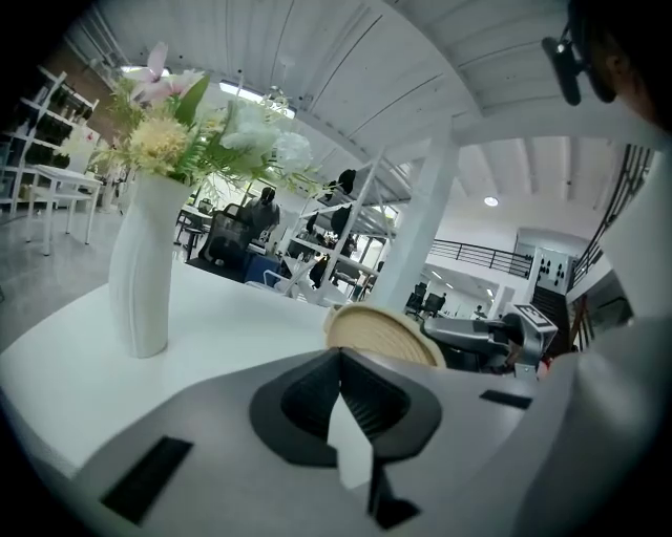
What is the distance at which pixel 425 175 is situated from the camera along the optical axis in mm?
1182

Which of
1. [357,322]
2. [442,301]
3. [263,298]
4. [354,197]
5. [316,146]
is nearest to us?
[357,322]

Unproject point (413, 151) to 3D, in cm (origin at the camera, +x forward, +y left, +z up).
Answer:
(160.2, -97.5, 147.9)

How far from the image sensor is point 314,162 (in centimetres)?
329.2

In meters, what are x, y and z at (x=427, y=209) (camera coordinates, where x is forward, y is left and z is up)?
(1.112, -0.734, 0.475)

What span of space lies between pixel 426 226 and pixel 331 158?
2.794 meters

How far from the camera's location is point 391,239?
1.339m

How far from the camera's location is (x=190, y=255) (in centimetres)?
112.9

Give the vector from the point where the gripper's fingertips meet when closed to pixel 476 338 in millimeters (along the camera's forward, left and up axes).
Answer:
(18, -143, -22)

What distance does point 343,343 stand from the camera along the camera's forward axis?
0.259 meters

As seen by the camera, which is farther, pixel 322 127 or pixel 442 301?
pixel 442 301

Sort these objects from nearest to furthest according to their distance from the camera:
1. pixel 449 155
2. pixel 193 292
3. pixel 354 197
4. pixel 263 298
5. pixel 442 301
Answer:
pixel 193 292 → pixel 263 298 → pixel 449 155 → pixel 354 197 → pixel 442 301

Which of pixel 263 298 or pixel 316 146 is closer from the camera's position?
pixel 263 298

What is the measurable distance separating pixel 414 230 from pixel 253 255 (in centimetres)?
146.1

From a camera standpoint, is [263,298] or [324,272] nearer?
[263,298]

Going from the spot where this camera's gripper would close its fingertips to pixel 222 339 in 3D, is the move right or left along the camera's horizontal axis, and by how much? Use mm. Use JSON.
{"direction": "left", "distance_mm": 229}

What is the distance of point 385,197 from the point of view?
1.675 metres

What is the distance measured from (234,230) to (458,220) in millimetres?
7174

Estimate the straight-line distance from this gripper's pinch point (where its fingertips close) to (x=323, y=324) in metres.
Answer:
0.425

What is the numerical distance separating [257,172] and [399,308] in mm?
1332

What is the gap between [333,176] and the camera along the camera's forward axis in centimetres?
369.9

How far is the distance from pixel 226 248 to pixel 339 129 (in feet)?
7.825

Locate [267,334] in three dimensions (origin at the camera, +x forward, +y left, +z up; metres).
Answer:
(0.344, 0.163, -0.157)

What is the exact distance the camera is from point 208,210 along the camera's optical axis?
4103 mm

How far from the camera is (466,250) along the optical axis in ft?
16.060

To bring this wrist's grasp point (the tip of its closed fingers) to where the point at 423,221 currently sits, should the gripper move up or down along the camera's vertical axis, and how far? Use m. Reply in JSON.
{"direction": "up", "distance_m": 0.422}

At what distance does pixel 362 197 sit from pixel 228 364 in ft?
3.926
